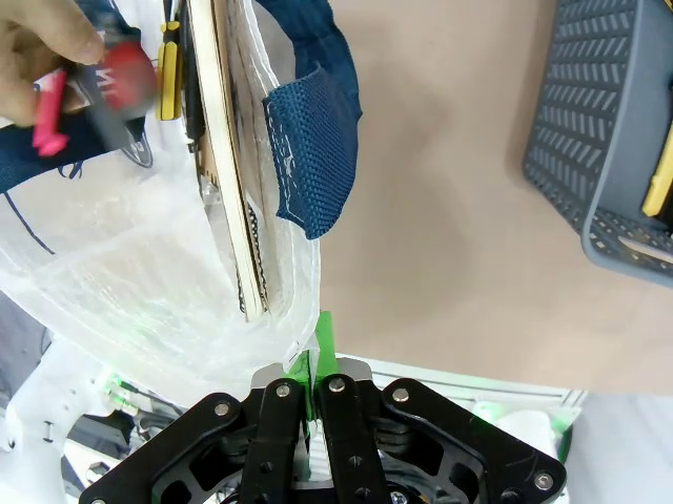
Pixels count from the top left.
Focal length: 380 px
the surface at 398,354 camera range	15.7 in
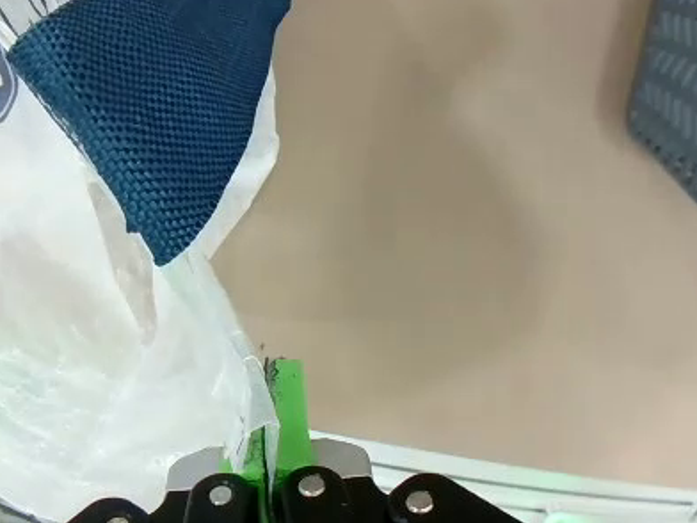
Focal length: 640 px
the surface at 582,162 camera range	12.7 in
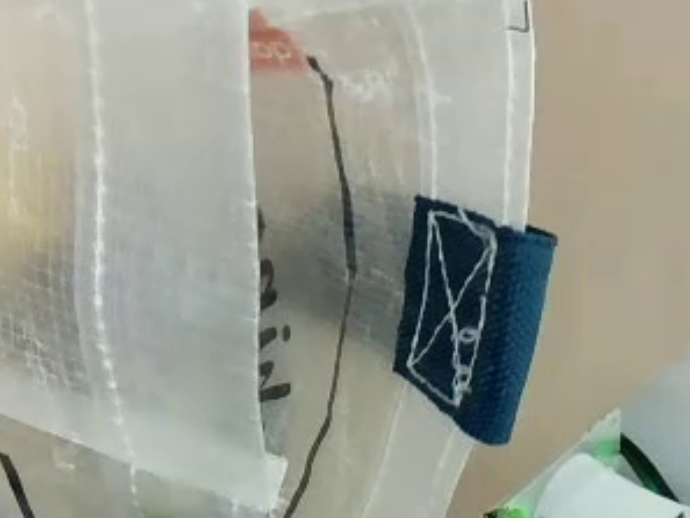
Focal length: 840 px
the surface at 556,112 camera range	20.5 in
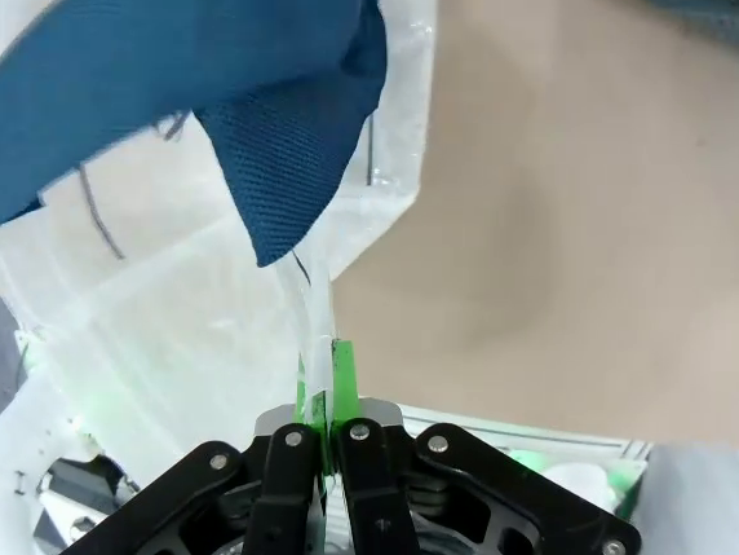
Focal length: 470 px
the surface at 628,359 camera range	15.1 in
